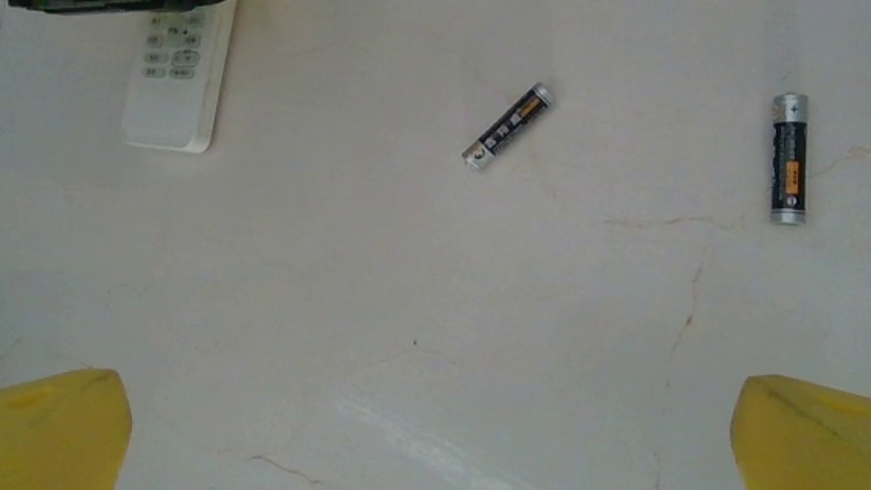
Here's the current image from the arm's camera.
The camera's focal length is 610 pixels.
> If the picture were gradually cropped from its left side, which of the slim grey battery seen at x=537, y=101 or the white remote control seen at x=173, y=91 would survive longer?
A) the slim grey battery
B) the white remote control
A) the slim grey battery
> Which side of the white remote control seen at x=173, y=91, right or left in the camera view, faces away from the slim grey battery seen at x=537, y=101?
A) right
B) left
B) left
